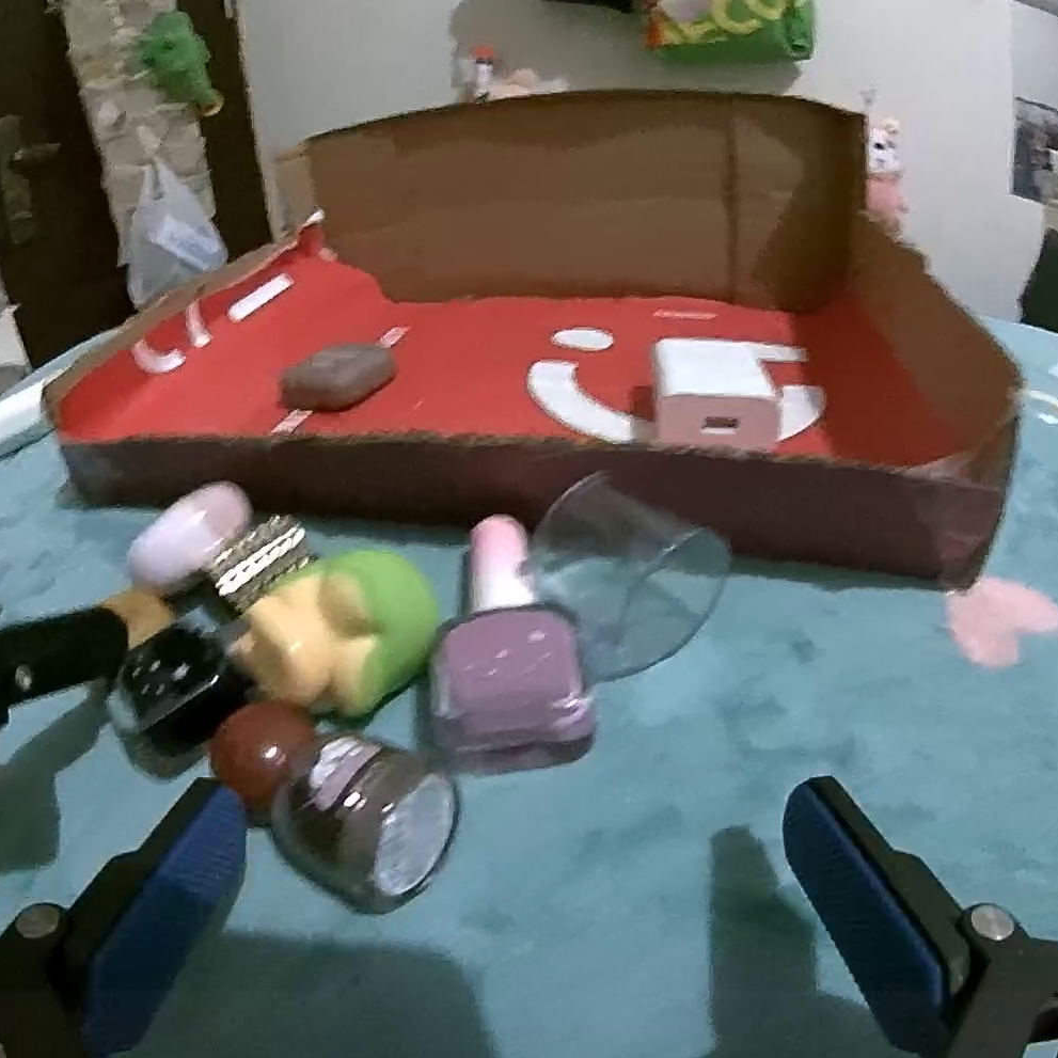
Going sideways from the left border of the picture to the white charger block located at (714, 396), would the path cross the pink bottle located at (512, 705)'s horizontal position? yes
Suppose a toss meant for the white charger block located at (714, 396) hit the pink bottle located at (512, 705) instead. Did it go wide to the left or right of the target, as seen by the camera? left
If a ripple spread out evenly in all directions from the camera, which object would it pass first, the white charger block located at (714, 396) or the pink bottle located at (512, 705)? the pink bottle
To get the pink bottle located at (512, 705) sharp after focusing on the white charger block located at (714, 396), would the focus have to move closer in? yes
